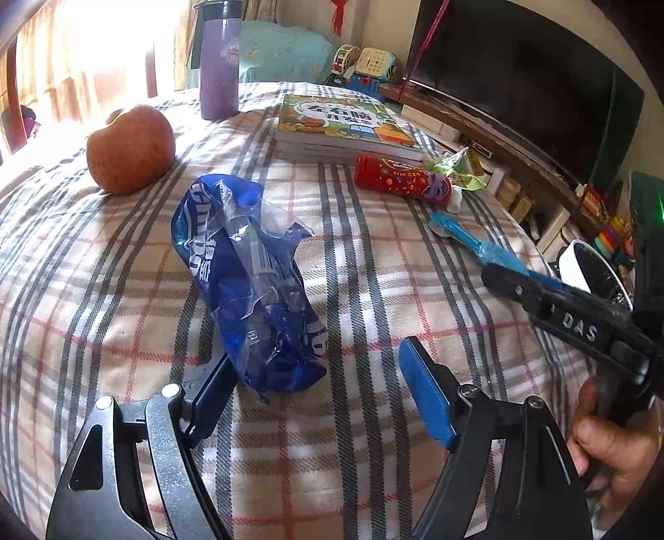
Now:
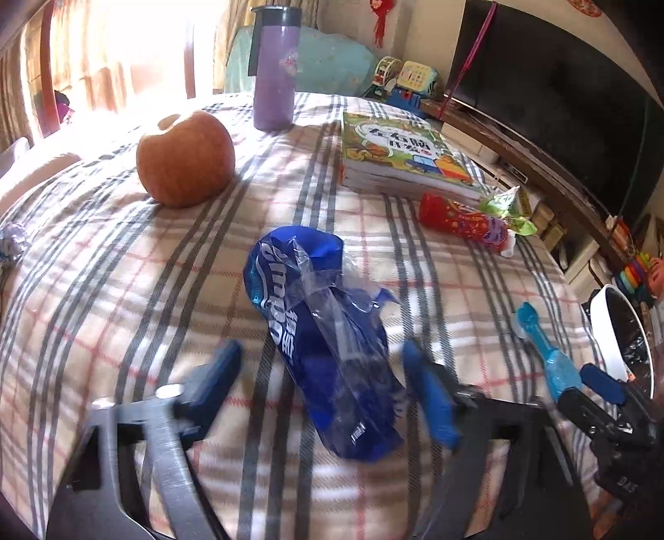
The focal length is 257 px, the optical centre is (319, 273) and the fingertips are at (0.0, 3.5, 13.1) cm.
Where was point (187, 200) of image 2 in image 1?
[131, 187]
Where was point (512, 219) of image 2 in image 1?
[458, 176]
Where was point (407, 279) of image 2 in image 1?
[333, 233]
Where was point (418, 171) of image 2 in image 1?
[353, 137]
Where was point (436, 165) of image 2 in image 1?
[375, 131]
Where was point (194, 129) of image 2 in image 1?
[135, 120]
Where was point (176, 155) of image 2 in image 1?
[118, 146]
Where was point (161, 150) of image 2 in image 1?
[104, 143]
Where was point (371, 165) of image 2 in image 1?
[303, 136]
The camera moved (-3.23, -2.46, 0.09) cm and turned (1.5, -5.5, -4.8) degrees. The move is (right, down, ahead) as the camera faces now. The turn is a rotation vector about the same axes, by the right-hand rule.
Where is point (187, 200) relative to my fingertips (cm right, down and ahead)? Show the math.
In image 1: (131, 187)
Lens distortion: too large to triangulate
Depth by eye ≈ 18.9 cm
Right of the camera ≈ -11.1 cm
Down from the camera ≈ -6.1 cm
From the fingertips = (right, down, depth) - fingertips = (-11.1, -6.1, 18.9) - (0.0, 3.5, 13.1) = (-11.1, -9.6, 5.8) cm
Would closing now pinch that exact spot? no
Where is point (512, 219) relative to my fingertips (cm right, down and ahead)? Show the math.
In image 1: (458, 176)
Lens distortion: too large to triangulate
Depth by eye ≈ 21.1 cm
Right of the camera ≈ 20.5 cm
Down from the camera ≈ -5.6 cm
From the fingertips = (right, down, depth) - fingertips = (20.5, -5.6, 21.1) - (0.0, 3.5, 13.1) = (20.5, -9.1, 8.0) cm
Would closing now pinch that exact spot? no
